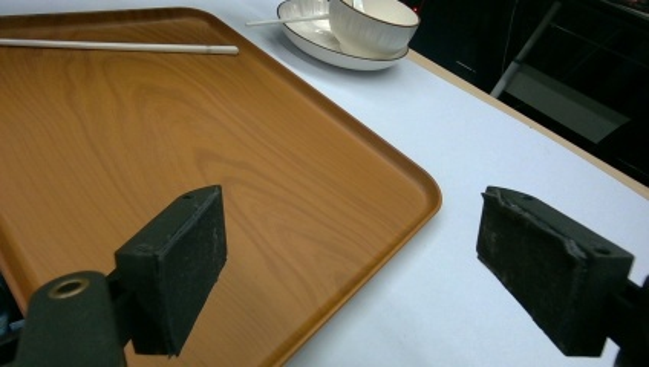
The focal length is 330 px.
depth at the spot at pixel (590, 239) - 7.0 centimetres
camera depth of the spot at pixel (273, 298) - 18.7 centimetres
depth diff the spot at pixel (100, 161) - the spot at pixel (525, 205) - 13.8 centimetres
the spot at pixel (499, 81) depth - 135.6 centimetres
